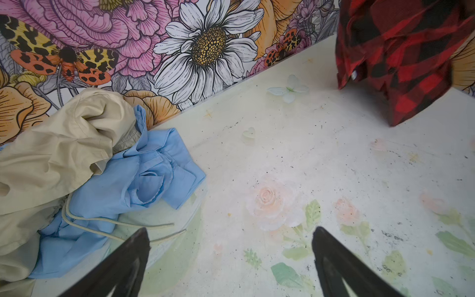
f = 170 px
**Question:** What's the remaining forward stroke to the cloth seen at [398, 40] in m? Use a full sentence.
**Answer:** Measured along the approach axis, the fingertips are short of the cloth seen at [398, 40] by 0.275 metres.

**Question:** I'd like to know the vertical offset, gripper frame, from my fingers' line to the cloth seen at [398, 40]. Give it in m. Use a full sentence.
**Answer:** The up/down offset of the cloth seen at [398, 40] from the tool axis, in the gripper frame, is 0.108 metres up.

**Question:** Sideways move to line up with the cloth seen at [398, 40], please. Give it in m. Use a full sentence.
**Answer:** The off-center distance of the cloth seen at [398, 40] from the gripper centerline is 0.300 metres right.

